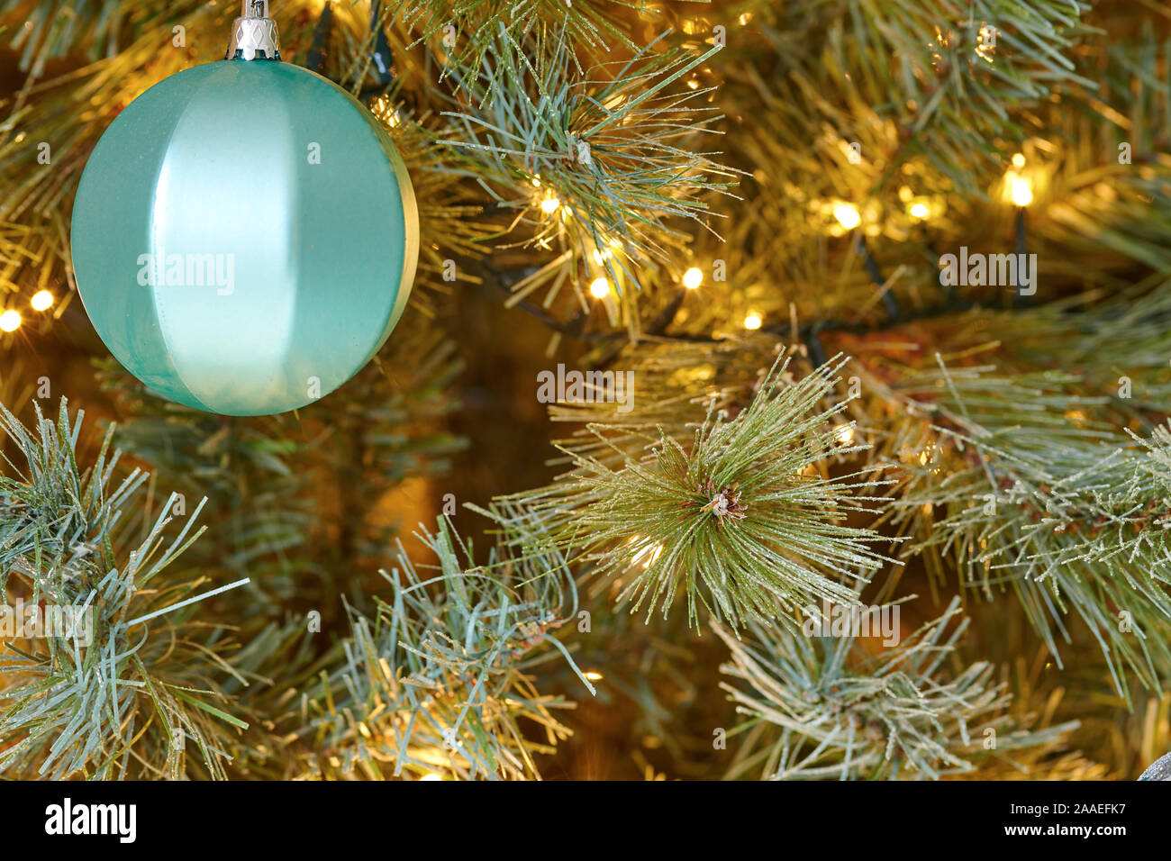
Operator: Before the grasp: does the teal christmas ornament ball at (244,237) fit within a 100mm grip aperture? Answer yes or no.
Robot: Yes.
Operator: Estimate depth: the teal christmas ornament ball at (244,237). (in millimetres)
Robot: About 295mm.
